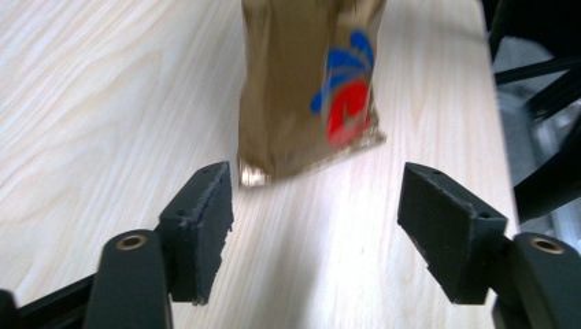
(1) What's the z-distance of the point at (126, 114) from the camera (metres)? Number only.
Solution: 0.157
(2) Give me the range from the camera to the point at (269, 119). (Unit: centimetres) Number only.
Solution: 12.7
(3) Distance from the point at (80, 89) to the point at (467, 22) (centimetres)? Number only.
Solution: 31.2
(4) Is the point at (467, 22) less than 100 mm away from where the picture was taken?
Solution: No
